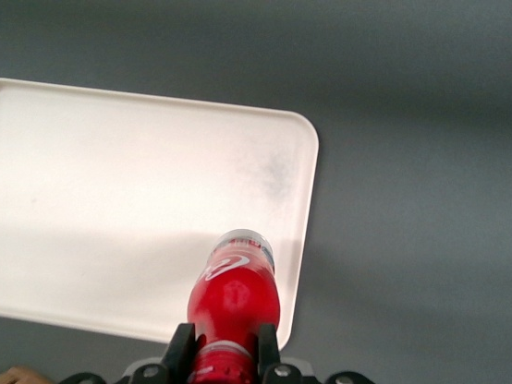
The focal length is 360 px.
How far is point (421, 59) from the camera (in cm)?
36.1
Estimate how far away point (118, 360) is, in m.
0.418
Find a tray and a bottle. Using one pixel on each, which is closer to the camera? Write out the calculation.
Tray: at (104, 193), depth ≈ 39.6 cm
Bottle: at (234, 297), depth ≈ 16.6 cm
Compare the depths: 16.6 < 39.6
Closer to the camera: bottle
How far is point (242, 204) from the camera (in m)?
0.388
